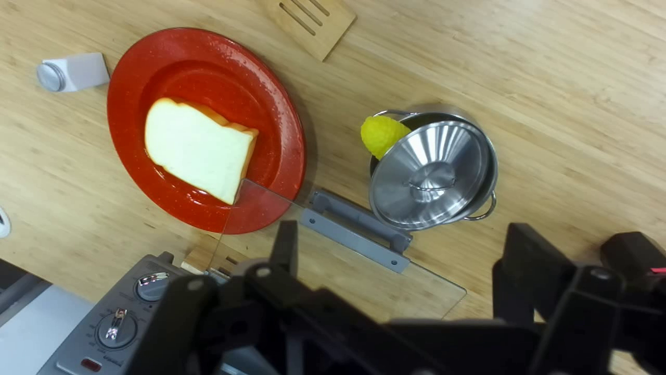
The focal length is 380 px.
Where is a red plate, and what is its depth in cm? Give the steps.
Location: (281, 130)
Endpoints: (127, 51), (286, 210)
Span in pixels = sqrt((286 - 127)^2 + (210 - 51)^2) = 225 px
Actual span: about 25.9 cm
Depth = focal length * actual span / span in pixels = 380 * 25.9 / 225 = 43.7 cm
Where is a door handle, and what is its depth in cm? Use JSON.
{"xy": [354, 234], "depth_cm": 42.1}
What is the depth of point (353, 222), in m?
0.459
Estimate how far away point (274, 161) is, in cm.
46.5
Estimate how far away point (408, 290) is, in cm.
53.5
